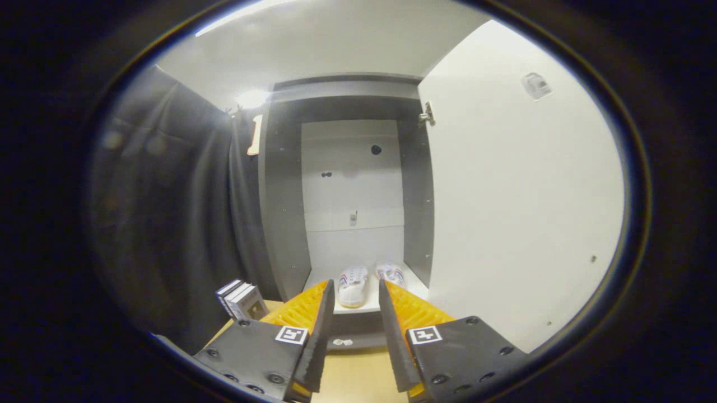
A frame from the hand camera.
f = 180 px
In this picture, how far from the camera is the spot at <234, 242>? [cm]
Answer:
79
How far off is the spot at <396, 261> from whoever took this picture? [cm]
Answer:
64
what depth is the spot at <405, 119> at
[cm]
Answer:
51
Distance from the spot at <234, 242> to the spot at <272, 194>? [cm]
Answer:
71
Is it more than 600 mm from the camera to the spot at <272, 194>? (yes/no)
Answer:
no
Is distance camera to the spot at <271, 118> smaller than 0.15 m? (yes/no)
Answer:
no
